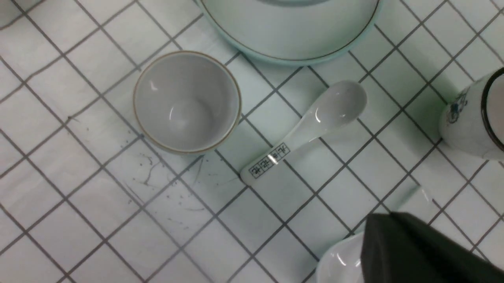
Carrying the bowl seen at (186, 94) to the plate seen at (293, 35) means a horizontal move to the right in the frame.
The way the bowl seen at (186, 94) must go, vertically in the frame, to land at the plate seen at (293, 35) is up.
